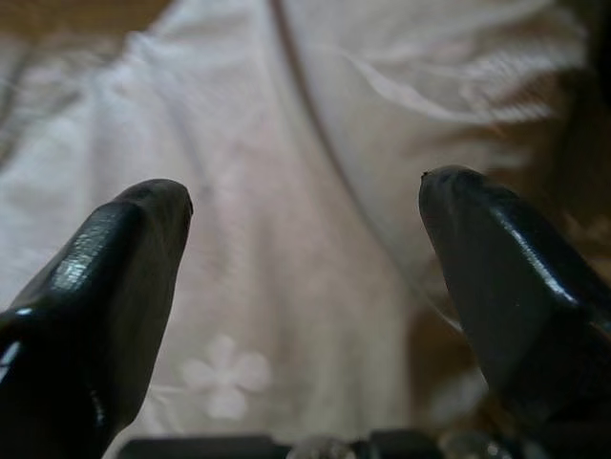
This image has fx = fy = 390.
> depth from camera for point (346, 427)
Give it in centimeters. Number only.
16.1
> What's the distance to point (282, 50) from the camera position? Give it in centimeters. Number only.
27.3
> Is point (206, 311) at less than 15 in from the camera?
Yes
